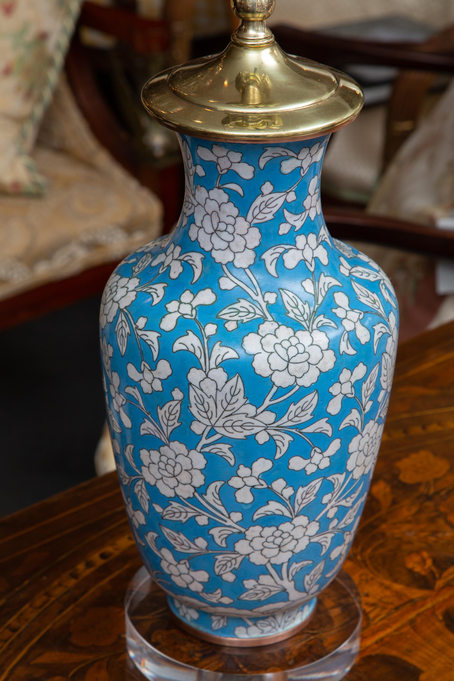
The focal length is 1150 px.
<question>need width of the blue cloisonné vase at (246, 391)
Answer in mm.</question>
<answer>192 mm.</answer>
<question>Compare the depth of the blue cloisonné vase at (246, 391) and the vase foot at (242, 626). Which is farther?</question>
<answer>The vase foot.</answer>
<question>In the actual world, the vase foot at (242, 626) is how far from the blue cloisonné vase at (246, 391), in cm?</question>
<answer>24.2 cm.</answer>
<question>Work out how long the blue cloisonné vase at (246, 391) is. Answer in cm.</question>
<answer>34.3 cm.</answer>
